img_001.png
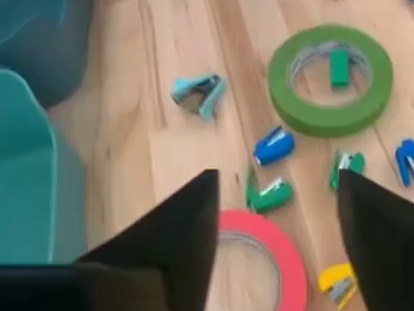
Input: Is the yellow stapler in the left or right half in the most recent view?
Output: Right
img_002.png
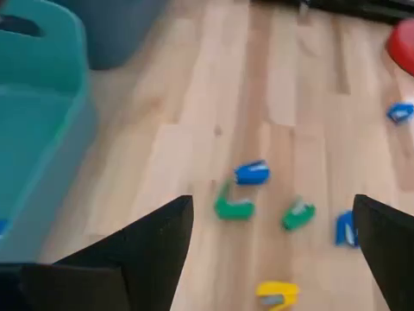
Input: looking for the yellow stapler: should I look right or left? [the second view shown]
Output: Right
